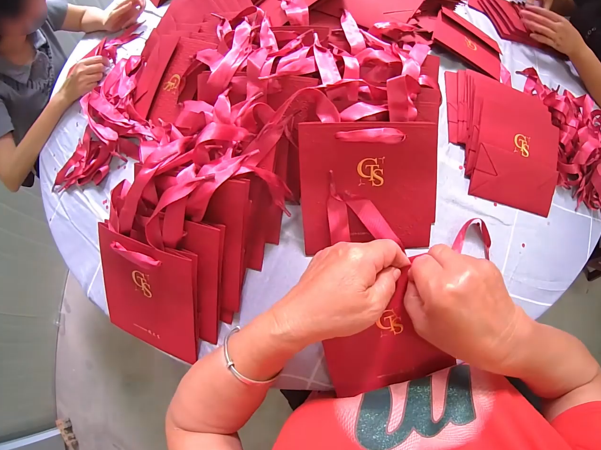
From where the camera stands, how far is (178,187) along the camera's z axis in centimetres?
23.8

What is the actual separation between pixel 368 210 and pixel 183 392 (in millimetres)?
262

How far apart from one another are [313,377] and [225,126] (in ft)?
0.87

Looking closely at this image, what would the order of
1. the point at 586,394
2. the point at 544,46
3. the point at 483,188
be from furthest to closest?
the point at 544,46, the point at 483,188, the point at 586,394

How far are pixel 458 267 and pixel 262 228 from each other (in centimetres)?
19.2

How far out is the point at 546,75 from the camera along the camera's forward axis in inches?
14.50

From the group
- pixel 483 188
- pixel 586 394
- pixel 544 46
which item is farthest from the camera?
pixel 544 46

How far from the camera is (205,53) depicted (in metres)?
0.31

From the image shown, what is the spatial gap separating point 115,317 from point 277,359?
238 mm

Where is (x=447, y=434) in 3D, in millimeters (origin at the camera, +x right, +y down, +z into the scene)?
(114, 180, 175)

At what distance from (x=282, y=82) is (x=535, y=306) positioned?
0.41 metres

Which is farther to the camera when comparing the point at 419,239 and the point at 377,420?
the point at 419,239

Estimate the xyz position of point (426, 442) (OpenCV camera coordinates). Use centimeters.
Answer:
(9.5, 18.5, 17.6)

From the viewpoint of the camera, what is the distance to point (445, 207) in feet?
1.04

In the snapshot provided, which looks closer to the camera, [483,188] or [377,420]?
[377,420]

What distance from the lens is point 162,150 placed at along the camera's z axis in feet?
0.83

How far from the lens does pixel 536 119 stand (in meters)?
0.29

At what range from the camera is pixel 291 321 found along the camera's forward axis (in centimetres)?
20.4

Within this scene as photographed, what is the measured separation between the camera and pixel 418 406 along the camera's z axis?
217mm

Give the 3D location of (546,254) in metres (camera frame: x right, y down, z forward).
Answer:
(0.325, 0.040, 0.287)

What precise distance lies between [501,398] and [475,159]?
0.28 meters

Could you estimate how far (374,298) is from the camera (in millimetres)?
206

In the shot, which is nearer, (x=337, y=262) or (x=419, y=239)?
(x=337, y=262)
